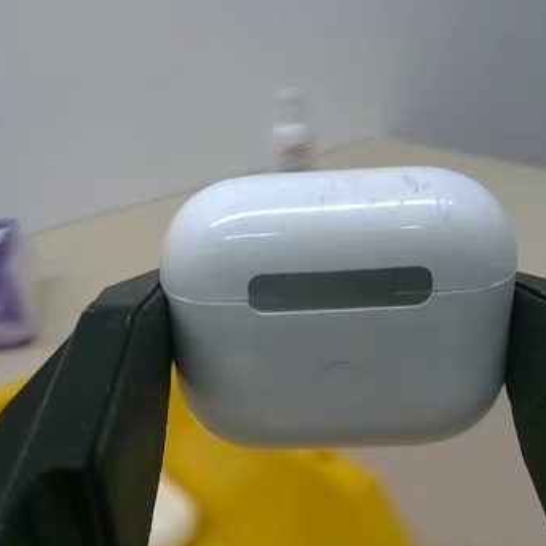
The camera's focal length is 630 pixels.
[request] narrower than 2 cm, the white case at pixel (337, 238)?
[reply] No
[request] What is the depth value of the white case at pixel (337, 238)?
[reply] Approx. 8.2 cm
